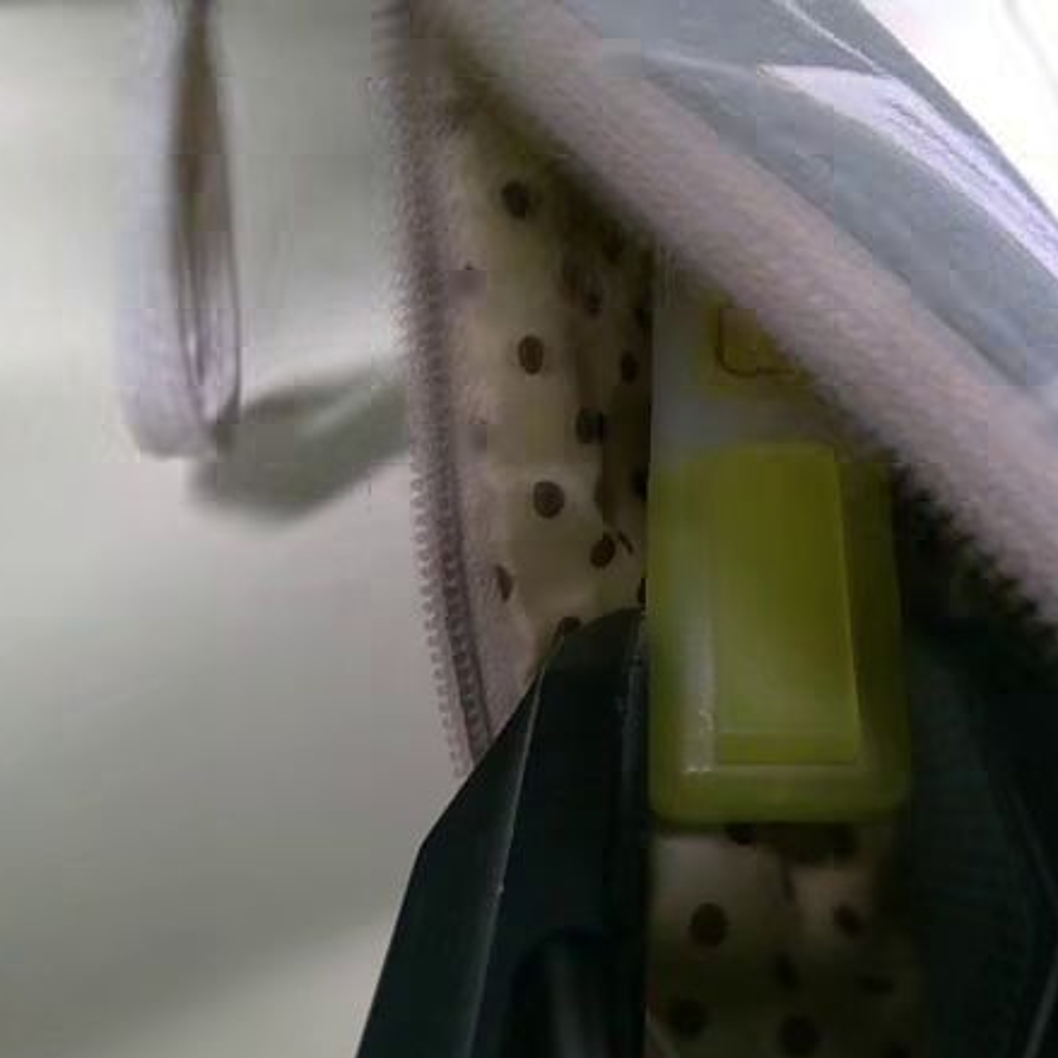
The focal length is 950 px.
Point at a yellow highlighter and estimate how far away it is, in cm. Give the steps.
Pixel: (779, 724)
Endpoints: (650, 547), (891, 541)
Size in the image = √((891 - 650)² + (547 - 541)²) = 241 px
True size ≈ 2.2 cm
Distance from the camera = focal length · true size / size in the image = 950 · 2.2 / 241 = 8.7 cm
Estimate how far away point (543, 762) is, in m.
0.07
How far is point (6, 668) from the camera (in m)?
0.12
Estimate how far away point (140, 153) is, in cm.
14.5
